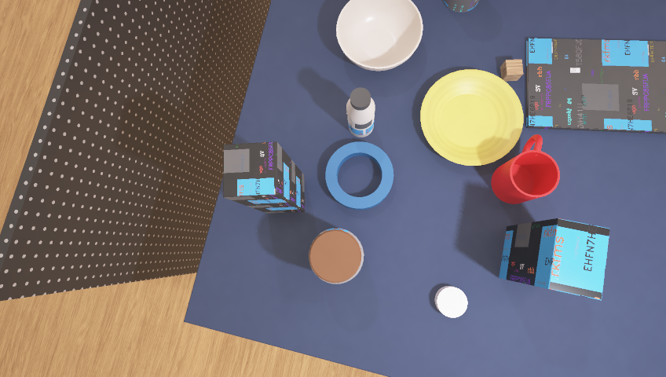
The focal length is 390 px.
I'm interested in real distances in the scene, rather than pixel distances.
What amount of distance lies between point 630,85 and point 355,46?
46.7 centimetres

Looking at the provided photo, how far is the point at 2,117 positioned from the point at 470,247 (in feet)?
6.636

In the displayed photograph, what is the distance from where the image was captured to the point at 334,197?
2.135 ft

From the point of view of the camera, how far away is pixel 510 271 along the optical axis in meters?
0.588

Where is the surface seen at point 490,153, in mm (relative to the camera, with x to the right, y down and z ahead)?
(262, -58, 650)

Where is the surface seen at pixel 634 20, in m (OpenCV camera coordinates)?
(0.525, -0.293, 0.680)

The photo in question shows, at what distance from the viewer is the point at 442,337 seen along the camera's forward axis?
627mm

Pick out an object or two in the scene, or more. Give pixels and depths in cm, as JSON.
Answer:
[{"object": "mug", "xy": [526, 175], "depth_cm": 65.1}, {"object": "box", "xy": [557, 256], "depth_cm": 46.7}, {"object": "plate", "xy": [471, 117], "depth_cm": 67.3}]

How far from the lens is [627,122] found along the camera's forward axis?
645mm

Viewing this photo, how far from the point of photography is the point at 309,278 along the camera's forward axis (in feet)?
2.157

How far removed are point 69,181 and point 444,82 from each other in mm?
665

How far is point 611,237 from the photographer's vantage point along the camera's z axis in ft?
2.065

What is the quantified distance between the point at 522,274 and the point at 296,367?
3.718 feet

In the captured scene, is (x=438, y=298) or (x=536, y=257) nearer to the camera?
(x=536, y=257)

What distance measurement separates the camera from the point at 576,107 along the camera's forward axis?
0.655 m

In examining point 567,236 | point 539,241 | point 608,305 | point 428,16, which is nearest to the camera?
point 567,236

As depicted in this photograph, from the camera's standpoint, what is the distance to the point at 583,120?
651 millimetres
